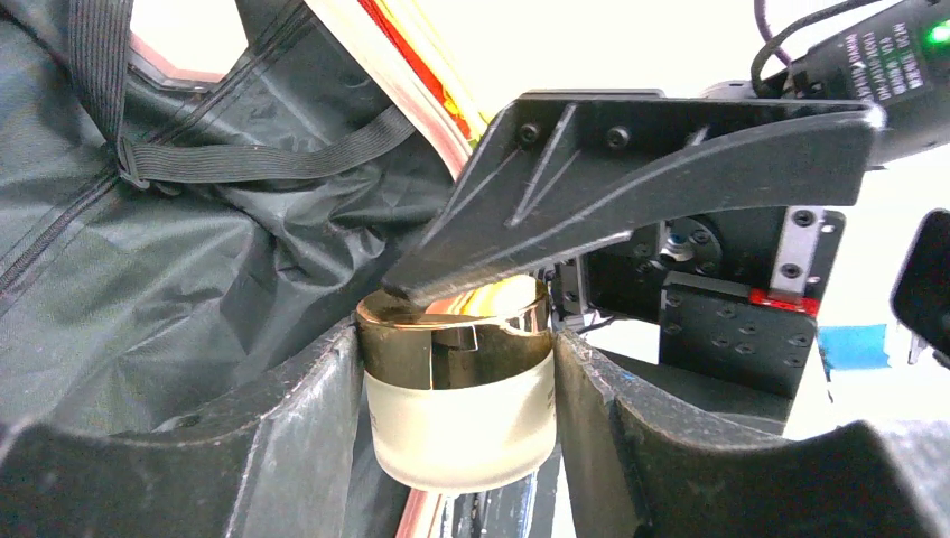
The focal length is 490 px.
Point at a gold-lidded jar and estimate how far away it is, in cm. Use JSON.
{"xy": [456, 355], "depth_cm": 11.5}
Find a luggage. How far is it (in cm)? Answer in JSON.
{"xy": [179, 279], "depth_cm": 26.3}
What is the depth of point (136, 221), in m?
0.26
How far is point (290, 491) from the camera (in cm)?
8.2
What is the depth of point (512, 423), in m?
0.12
